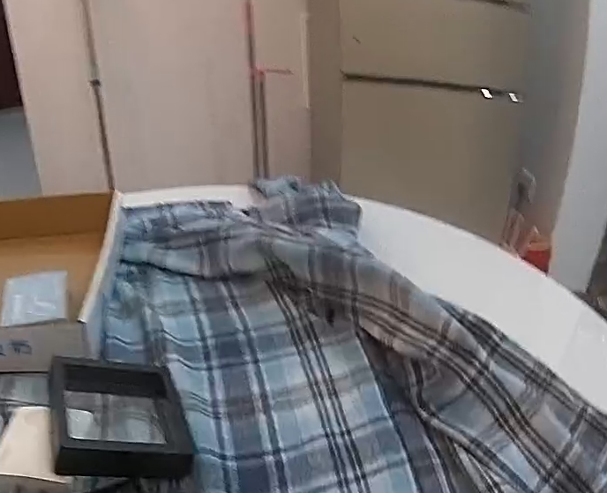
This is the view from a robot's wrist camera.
From this vantage point, how far off is pixel column 504, row 182 (m)? No need to be exact. about 1.5 meters
From this vantage point, how far off is the plaid-clothed desk seen at column 326, row 363 (m)? No need to be exact. about 0.3 meters
From this vantage point, how far off is pixel column 308, row 117 (m)? No need to be exact. about 1.8 meters
From this vantage point, how far off is pixel column 558, row 265 (m)? No need to be exact. about 1.7 meters
From this vantage point, how far off is pixel column 403, row 72 (m)? No need to be exact. about 1.3 meters
From this vantage point, how far off is pixel column 345, row 93 (m)? No need to be exact. about 1.3 meters
Pixel column 49, row 91 vs pixel column 439, row 120, which is nearer the lens? pixel column 439, row 120
How far from the plaid-clothed desk seen at column 326, row 363 is pixel column 308, row 117 (m)? No need to be exact. about 1.6 meters
